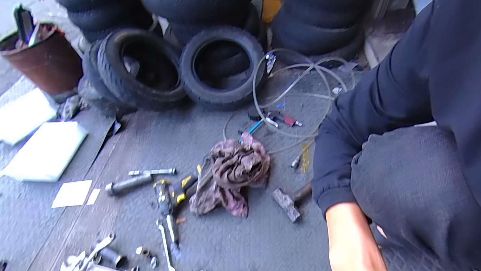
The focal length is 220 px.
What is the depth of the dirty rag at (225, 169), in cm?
72.3
